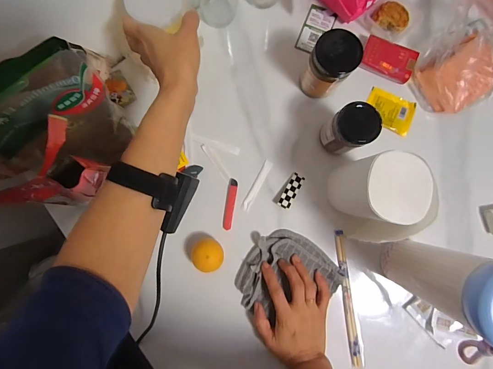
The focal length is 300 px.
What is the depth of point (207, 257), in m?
0.439
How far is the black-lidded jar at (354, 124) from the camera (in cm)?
45.3
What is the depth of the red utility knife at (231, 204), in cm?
48.3
